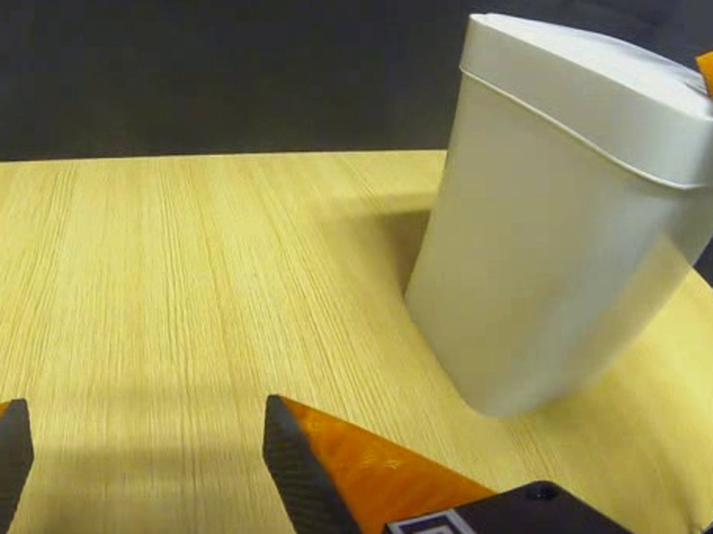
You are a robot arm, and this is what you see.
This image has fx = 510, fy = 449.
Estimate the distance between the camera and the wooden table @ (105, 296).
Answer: The wooden table @ (105, 296) has a depth from the camera of 37.0 centimetres.
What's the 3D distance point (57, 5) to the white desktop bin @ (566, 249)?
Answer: A string stretched from point (57, 5) to the white desktop bin @ (566, 249) would measure 48.3 centimetres.
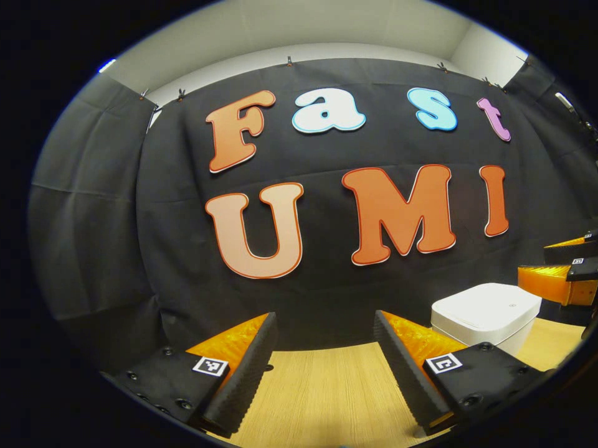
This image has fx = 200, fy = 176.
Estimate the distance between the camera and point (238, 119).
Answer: Point (238, 119) has a depth from the camera of 58.4 centimetres.
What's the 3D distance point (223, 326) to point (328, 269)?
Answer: A string stretched from point (223, 326) to point (328, 269) would measure 44.9 centimetres.
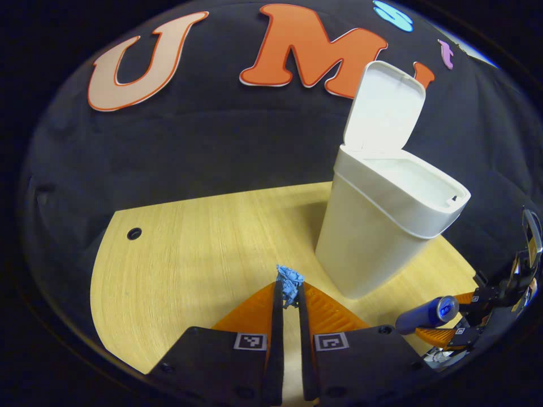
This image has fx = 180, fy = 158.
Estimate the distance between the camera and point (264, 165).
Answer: Point (264, 165) has a depth from the camera of 50.2 centimetres.
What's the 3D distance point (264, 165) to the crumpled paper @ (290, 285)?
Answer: A string stretched from point (264, 165) to the crumpled paper @ (290, 285) would measure 42.2 centimetres.
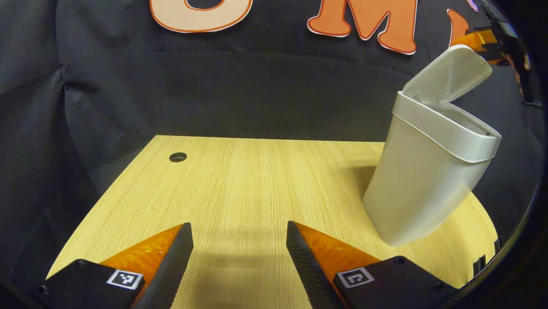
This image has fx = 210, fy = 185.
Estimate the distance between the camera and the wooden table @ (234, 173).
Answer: The wooden table @ (234, 173) has a depth from the camera of 46.8 centimetres.
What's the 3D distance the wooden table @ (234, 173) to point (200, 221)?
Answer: A string stretched from the wooden table @ (234, 173) to point (200, 221) would measure 16.3 centimetres.
